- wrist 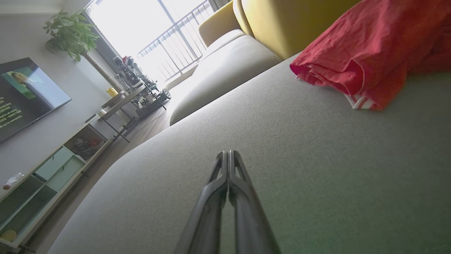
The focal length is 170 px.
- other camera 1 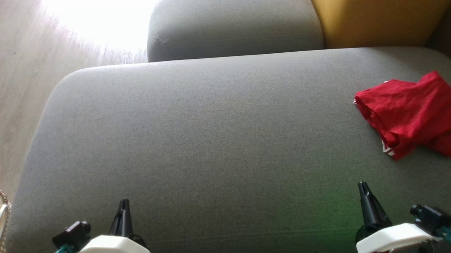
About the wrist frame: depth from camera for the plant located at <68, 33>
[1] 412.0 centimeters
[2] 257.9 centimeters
[2] 257.9 centimeters
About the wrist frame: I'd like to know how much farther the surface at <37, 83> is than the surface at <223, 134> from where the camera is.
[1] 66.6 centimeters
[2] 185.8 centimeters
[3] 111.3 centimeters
[2] 185.8 centimeters
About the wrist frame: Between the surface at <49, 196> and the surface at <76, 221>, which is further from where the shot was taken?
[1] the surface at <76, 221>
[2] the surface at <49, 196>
[2] the surface at <49, 196>
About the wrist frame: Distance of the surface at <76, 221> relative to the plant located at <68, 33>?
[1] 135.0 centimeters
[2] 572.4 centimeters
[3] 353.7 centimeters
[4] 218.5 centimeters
[3] 353.7 centimeters
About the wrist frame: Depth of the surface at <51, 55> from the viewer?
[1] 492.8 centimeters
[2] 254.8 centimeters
[2] 254.8 centimeters
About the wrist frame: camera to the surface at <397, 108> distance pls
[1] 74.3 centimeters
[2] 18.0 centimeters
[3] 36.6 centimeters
[2] 18.0 centimeters
